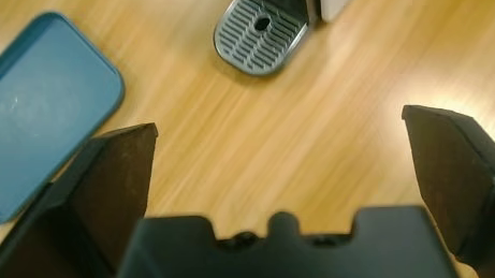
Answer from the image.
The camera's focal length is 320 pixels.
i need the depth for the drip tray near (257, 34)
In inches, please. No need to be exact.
I'd estimate 13 inches.
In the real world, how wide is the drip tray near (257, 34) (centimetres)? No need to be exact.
roughly 8 centimetres
